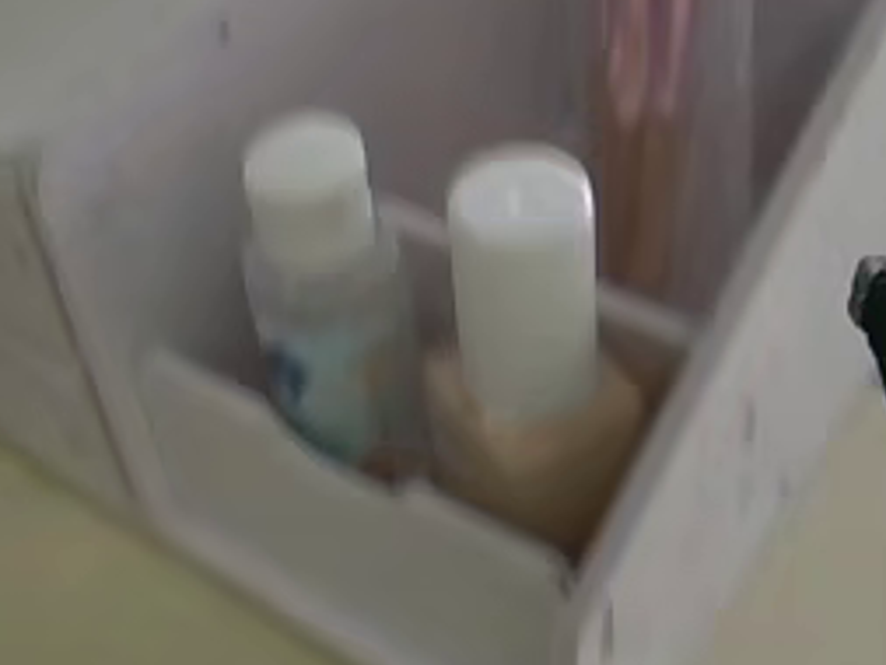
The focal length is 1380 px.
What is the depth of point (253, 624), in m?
0.30
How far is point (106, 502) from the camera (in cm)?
32.4
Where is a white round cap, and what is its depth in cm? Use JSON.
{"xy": [520, 215], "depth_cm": 22.5}
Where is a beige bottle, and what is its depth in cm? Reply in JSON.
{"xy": [534, 418], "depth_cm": 24.4}
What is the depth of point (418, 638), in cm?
26.6
